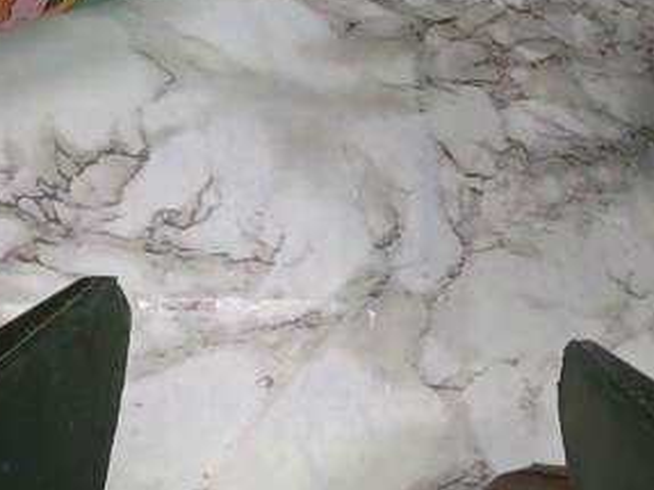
[request] Say the depth of the point at (541, 431). Roughly is fine.
[reply] ~368 mm
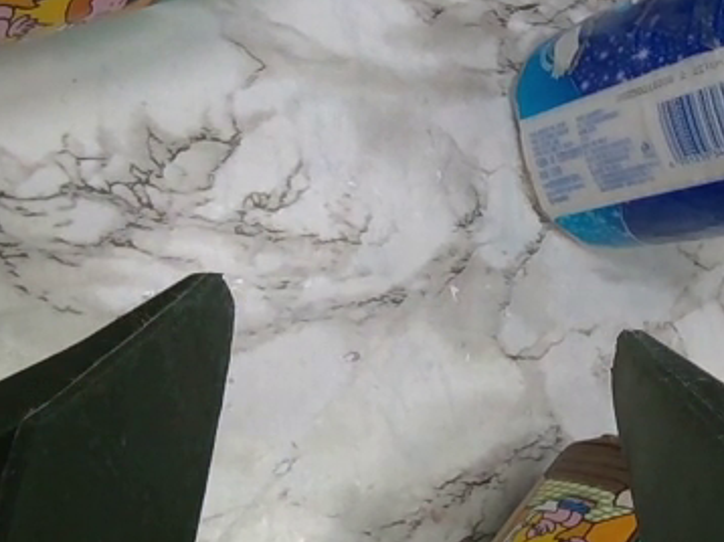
[request] Say the depth of the point at (407, 205). Roughly is fine.
[reply] ~301 mm
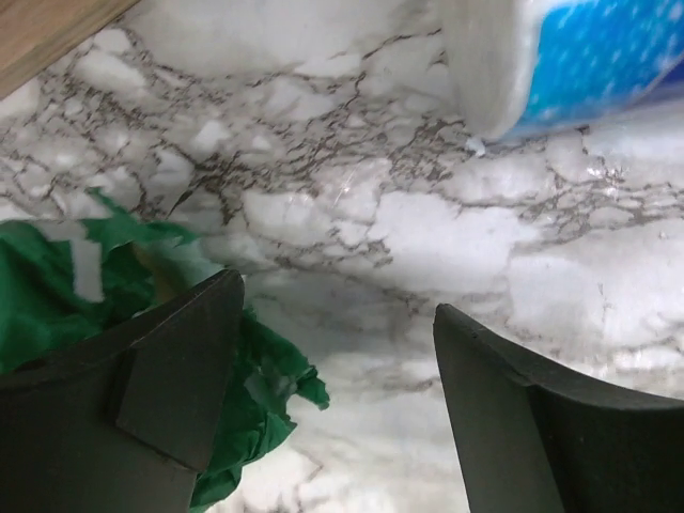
[request] Say the depth of the point at (461, 222). Roughly is fine.
[reply] ~171 mm
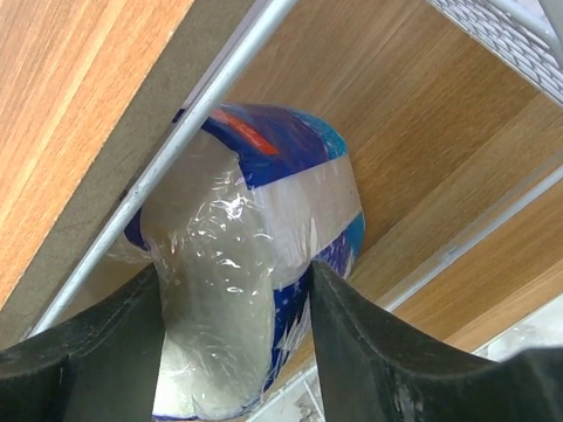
[request] Say the depth of the point at (88, 77). Roughly is fine.
[reply] ~82 mm
